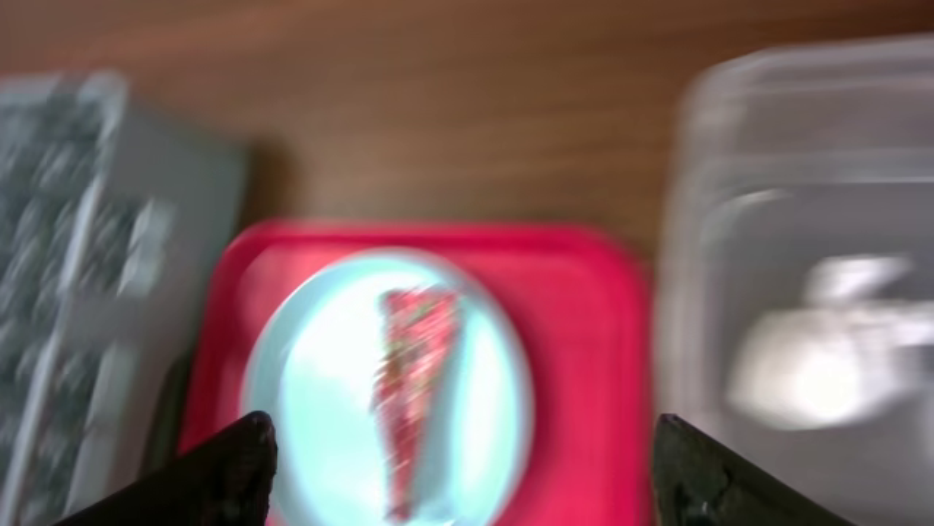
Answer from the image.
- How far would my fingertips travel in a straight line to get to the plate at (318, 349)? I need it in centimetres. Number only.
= 24.0
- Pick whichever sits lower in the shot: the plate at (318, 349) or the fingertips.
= the fingertips
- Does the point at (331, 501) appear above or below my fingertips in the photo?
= below
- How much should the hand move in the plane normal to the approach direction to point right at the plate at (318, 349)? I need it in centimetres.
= 9.7 left; 11.3 down
